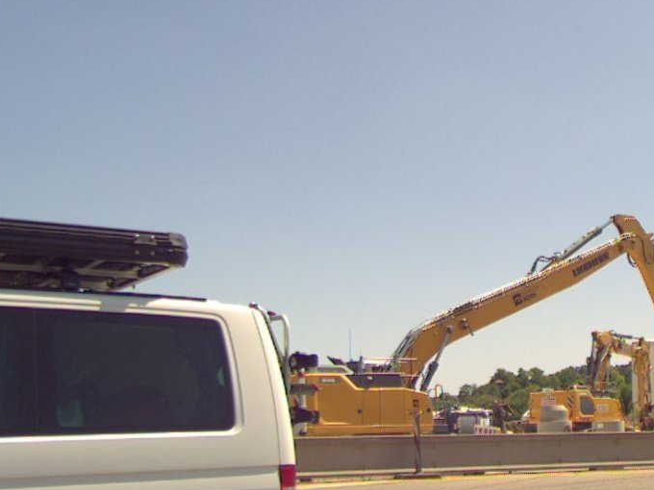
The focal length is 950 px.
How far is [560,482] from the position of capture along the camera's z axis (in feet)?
49.0

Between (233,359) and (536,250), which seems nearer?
(233,359)

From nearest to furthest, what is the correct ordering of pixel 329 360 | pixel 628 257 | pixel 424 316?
1. pixel 329 360
2. pixel 424 316
3. pixel 628 257

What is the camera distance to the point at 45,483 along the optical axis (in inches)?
167

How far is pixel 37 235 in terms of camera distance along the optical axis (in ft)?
14.9

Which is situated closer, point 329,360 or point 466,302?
point 329,360

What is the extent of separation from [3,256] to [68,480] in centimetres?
120

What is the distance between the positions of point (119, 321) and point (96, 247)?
1.16ft

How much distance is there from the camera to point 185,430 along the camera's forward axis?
4.56 meters

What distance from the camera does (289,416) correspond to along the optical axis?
4.84 m

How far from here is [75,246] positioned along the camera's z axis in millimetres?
4634

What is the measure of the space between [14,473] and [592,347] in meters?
46.3

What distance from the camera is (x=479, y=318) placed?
27.1m

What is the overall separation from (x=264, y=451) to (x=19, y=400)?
1.17m

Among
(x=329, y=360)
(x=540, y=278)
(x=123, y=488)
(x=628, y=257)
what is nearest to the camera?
(x=123, y=488)

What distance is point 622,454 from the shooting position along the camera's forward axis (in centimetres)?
1981

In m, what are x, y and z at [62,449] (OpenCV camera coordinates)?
(-1.18, 0.88, 4.30)

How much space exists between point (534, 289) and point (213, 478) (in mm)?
24488

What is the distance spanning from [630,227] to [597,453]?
12.3 metres

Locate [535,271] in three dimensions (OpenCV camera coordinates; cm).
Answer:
(631, 74, 2829)

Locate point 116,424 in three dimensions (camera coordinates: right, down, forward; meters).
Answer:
(-0.96, 0.80, 4.42)

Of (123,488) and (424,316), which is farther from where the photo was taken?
(424,316)

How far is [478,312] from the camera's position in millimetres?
27223
